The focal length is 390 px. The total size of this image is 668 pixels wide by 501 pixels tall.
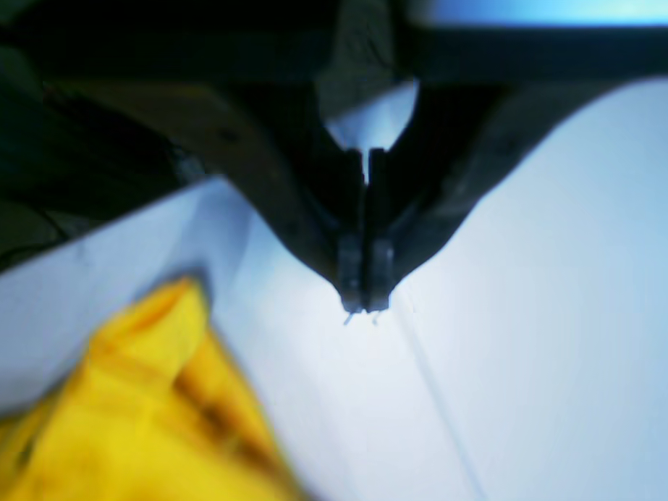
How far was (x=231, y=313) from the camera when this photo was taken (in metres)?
0.220

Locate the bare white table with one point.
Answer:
(627, 315)

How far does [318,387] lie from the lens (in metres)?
0.217

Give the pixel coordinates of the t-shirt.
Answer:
[142, 423]

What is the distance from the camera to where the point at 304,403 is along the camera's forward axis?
217 mm

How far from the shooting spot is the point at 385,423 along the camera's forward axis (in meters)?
0.215

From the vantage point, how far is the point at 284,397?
21.7cm

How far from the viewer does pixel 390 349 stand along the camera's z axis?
8.49 inches
